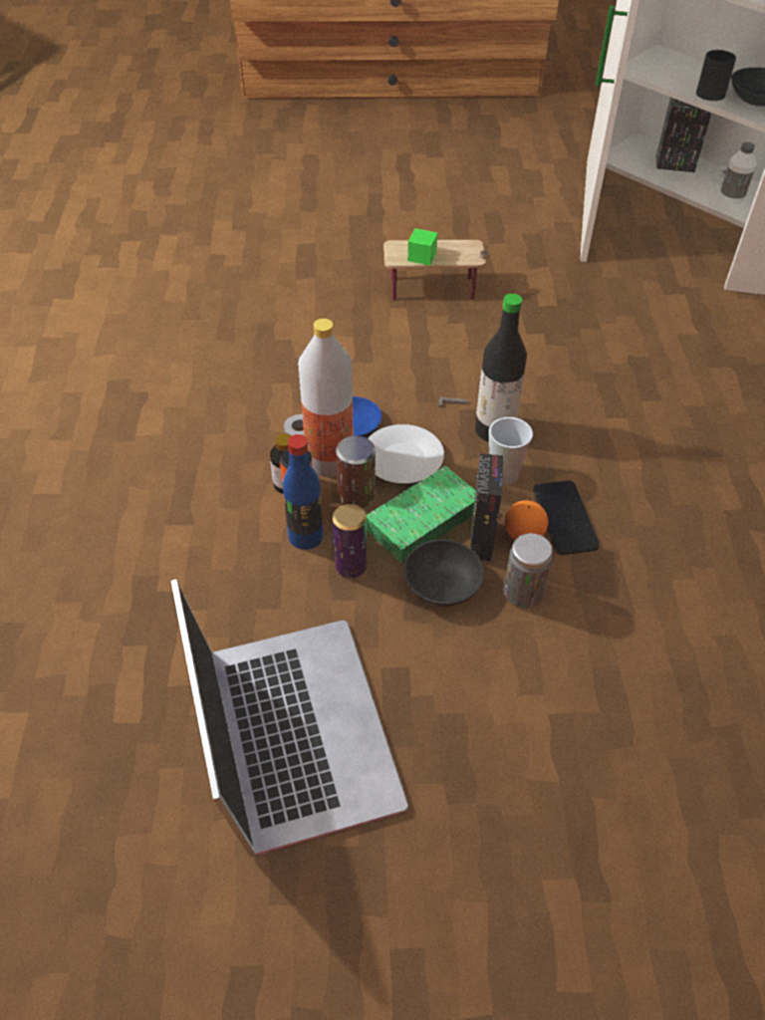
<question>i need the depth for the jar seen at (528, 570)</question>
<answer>1.43 m from the camera.</answer>
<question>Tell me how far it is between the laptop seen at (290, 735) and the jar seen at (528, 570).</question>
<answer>approx 0.43 m</answer>
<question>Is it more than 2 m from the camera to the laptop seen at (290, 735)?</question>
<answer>no</answer>
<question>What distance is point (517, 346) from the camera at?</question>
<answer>About 1.60 m.</answer>
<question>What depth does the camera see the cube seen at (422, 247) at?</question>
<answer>Its depth is about 1.93 m.</answer>
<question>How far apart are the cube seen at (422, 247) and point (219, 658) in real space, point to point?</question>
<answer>Just about 0.98 m.</answer>
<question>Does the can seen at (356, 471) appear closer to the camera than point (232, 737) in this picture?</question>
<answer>no</answer>
